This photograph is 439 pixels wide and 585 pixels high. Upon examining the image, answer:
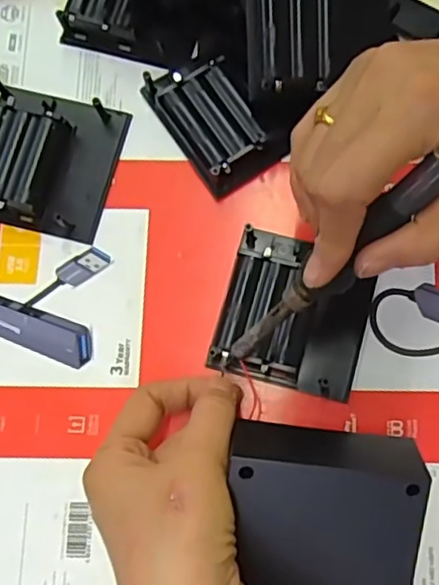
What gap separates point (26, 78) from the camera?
1.263ft

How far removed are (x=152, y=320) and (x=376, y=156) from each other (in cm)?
16.9

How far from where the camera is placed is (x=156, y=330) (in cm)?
34.3

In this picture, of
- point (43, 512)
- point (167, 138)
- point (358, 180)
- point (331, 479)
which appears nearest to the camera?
point (358, 180)

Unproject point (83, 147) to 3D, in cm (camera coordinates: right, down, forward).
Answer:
(-7.7, -8.3, 36.9)

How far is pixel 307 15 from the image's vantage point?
309 mm

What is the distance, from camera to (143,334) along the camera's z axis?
0.341 m

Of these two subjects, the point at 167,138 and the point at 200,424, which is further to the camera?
the point at 167,138

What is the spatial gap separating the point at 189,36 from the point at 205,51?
1.4 cm

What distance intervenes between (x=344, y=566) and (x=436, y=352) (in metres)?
0.124

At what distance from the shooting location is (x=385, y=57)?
23.6 cm

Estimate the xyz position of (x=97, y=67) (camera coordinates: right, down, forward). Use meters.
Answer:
(-0.071, -0.133, 0.382)

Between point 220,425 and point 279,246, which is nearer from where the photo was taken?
point 220,425

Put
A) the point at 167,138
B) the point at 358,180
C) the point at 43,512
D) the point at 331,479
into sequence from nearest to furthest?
the point at 358,180, the point at 331,479, the point at 43,512, the point at 167,138

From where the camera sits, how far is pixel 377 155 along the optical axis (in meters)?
0.219

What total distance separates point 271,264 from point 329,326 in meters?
0.047

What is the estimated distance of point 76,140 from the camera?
0.369m

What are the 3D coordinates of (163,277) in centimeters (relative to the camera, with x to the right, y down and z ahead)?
(-3.0, -0.8, 35.0)

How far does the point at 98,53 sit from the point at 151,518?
273mm

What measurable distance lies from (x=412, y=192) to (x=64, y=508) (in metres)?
0.232

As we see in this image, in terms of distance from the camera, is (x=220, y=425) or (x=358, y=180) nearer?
(x=358, y=180)

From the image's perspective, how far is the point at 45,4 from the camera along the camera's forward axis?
0.390 metres

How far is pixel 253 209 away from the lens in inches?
14.00
